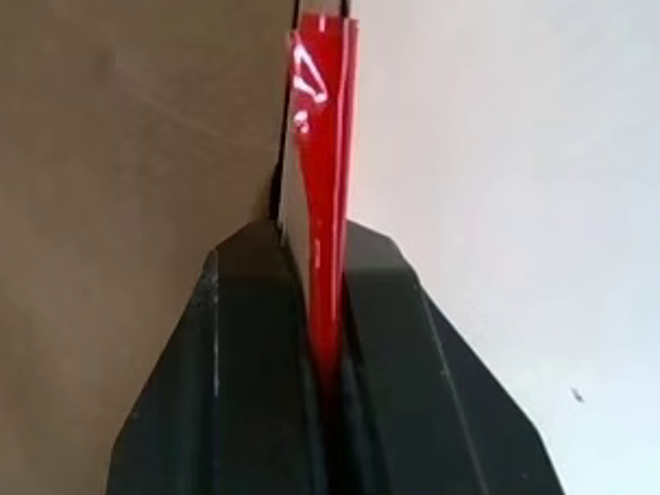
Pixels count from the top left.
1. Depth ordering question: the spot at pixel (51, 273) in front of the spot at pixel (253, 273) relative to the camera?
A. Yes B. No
B.
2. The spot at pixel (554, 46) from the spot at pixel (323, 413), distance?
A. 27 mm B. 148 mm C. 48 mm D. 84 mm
B.
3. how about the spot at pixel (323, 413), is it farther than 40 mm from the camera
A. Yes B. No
A.
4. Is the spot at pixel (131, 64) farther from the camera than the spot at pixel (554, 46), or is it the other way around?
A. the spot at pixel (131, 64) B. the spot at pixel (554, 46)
B.
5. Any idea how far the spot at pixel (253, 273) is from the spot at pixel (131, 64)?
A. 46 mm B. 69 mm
A.
